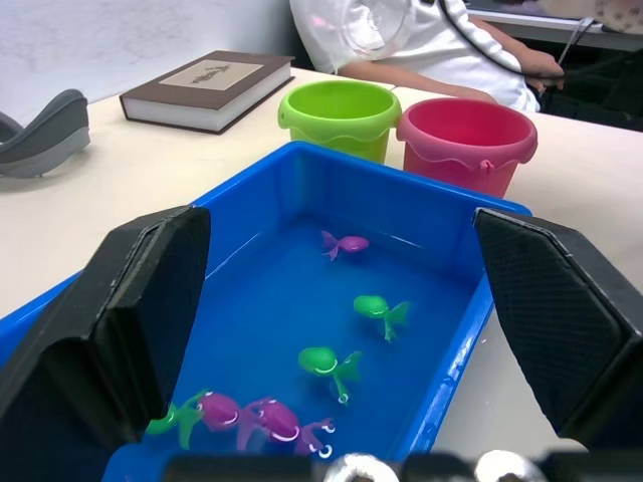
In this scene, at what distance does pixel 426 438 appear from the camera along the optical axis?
14.9cm

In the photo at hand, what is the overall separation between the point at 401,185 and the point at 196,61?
578 mm

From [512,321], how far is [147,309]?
0.232 feet

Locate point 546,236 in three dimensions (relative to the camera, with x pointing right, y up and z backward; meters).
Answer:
(0.042, 0.000, -0.072)

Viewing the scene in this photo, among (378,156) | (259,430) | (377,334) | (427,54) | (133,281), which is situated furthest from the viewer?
(427,54)

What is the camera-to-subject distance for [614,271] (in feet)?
0.209

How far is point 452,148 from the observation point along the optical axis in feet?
1.031

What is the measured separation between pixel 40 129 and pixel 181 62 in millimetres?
400

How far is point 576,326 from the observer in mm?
63

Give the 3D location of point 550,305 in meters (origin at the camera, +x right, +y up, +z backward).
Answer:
(0.041, -0.012, -0.069)

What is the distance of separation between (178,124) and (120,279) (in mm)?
592

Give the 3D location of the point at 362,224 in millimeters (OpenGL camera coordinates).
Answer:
(35, 12, -325)

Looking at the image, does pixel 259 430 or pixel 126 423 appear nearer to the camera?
pixel 126 423

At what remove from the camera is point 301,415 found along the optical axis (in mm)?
215

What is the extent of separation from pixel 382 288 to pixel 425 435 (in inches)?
6.15

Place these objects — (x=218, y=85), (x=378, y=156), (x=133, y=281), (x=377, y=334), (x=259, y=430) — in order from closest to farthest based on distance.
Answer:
(x=133, y=281)
(x=259, y=430)
(x=377, y=334)
(x=378, y=156)
(x=218, y=85)

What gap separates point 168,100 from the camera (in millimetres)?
582

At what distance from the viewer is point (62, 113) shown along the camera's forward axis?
469mm

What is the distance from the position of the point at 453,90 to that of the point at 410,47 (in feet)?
0.496

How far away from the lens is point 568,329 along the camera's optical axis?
0.065 m

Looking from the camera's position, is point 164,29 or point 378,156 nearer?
point 378,156

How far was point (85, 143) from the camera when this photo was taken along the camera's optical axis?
0.509 m

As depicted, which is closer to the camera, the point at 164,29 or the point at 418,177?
the point at 418,177
